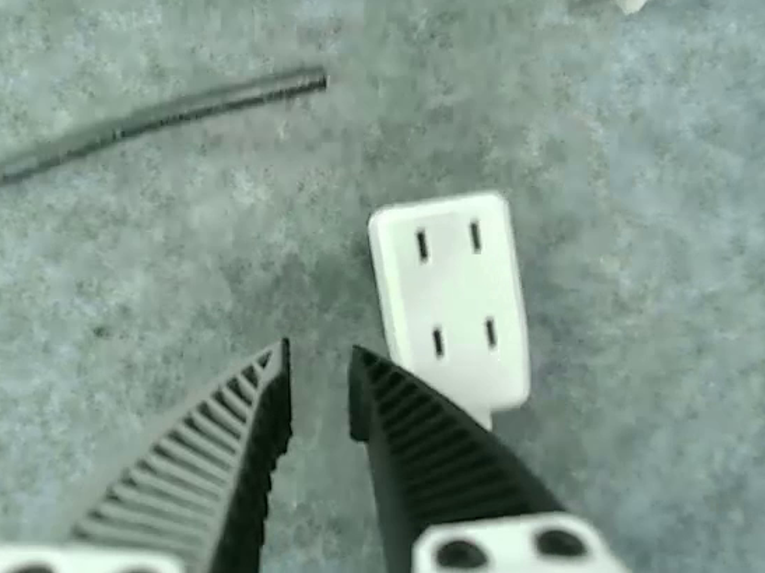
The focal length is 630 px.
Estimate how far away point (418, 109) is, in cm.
16.6
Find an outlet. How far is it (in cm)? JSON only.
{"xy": [445, 267], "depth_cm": 13.9}
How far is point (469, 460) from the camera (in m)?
0.09
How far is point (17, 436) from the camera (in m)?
0.15
